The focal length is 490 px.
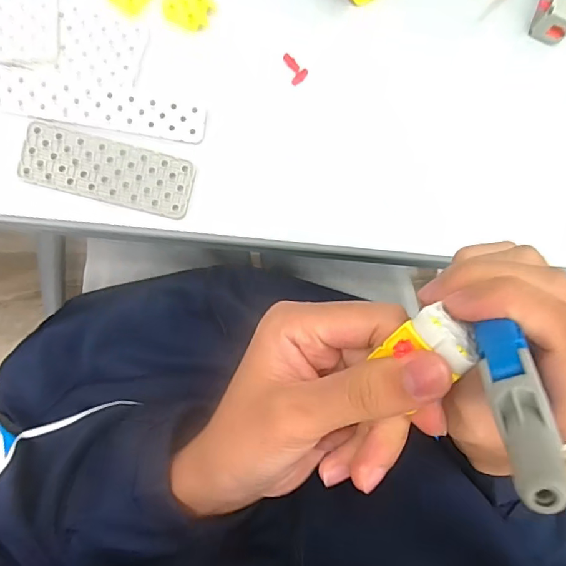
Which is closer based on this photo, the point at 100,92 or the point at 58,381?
the point at 100,92

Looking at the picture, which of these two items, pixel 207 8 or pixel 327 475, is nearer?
pixel 327 475

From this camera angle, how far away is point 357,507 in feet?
0.911

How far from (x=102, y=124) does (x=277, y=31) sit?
4.99 inches

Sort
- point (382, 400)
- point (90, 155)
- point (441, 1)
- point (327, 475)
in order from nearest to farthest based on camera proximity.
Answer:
point (382, 400) < point (327, 475) < point (90, 155) < point (441, 1)

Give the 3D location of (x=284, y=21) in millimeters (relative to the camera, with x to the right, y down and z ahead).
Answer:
(2, -167, 333)

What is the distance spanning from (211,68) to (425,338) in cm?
24.1

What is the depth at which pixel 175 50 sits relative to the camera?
0.321m

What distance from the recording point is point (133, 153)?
309 mm

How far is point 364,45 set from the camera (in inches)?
13.24

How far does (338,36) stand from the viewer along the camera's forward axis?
13.22 inches

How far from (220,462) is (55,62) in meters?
0.260

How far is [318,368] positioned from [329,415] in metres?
0.026

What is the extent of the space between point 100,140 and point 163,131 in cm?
3.8

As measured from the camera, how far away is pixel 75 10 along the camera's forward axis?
1.042ft

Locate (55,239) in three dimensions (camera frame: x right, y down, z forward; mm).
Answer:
(-347, -63, 769)

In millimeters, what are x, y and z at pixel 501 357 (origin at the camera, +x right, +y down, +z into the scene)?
(68, 24, 146)

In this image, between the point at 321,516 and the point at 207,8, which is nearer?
the point at 321,516

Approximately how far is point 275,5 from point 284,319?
24.1cm

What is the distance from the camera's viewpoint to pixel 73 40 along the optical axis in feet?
1.028

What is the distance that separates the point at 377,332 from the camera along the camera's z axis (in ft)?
0.566

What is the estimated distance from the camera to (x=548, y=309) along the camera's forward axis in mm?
159

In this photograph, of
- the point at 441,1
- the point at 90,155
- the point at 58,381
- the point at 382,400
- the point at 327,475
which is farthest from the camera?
the point at 58,381
